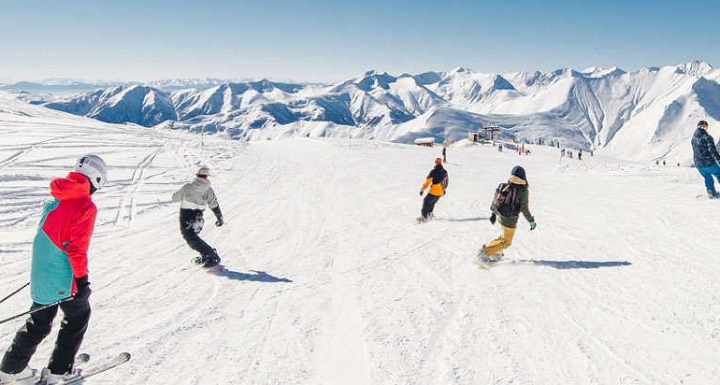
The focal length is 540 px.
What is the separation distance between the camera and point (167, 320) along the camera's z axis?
6.19 meters

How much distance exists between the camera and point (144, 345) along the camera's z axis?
215 inches

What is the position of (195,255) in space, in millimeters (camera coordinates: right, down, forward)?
(-2638, 1094, 8932)

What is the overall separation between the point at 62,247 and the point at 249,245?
565cm

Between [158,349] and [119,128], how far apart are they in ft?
116

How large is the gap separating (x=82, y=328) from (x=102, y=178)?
1.27 metres

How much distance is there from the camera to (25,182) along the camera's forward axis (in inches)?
584

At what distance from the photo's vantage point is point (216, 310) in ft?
21.2

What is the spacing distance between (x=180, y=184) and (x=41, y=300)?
1379 cm

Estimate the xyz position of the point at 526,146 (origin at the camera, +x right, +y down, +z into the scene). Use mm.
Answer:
(14060, -3588, 44303)

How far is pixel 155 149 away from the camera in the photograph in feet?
89.9

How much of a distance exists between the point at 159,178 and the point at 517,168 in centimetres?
1373

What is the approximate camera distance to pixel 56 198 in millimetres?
4521

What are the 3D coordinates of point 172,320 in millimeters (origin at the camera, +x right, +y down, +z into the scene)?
(-2099, 1500, 6159)

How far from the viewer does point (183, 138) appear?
121 ft

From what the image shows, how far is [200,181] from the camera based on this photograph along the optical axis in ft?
28.7

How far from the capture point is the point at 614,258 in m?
7.79
